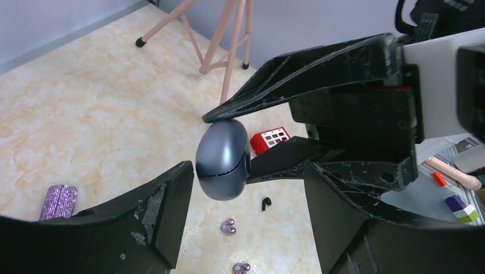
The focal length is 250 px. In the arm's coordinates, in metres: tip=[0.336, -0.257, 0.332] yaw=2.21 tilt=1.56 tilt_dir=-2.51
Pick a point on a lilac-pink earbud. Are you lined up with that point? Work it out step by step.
Lilac-pink earbud: pixel (229, 230)
Where the gripper would land if lowered straight down: (170, 271)
Error right in the picture ≈ 0.091 m
Error up in the picture ≈ 0.071 m
Picture right, in the arm's axes = (cos(yaw), sin(yaw)) = (cos(2.21), sin(2.21)) = (-0.597, 0.803)
Picture up, in the arm's axes = (-sin(yaw), cos(yaw)) = (-0.803, -0.597)
Move = error right × picture right + error up × picture up = 0.091 × (-0.597, 0.803) + 0.071 × (-0.803, -0.597) = (-0.111, 0.031) m
Goal = tip + move = (0.336, -0.257) + (-0.111, 0.031) = (0.225, -0.226) m
Length of the move = √((-0.111)² + 0.031²) = 0.115 m
Lined up (within 0.02 m)? 0.115 ≥ 0.02, so no
